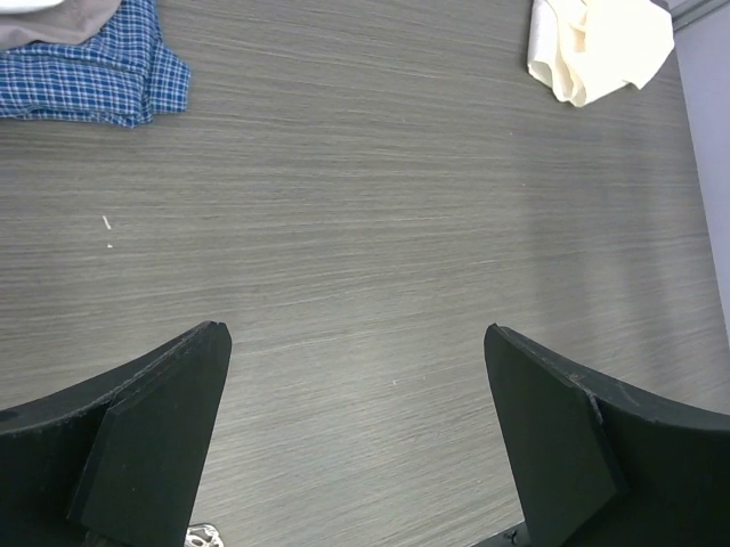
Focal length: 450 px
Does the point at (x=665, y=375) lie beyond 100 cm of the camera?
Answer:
Nope.
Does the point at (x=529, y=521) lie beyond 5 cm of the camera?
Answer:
Yep.
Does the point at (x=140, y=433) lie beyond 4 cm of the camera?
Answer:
Yep.
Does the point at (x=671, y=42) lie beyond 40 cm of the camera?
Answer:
Yep.
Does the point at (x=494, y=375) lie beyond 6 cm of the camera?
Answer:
Yep.
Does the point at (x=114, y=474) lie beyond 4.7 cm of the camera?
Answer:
Yep.
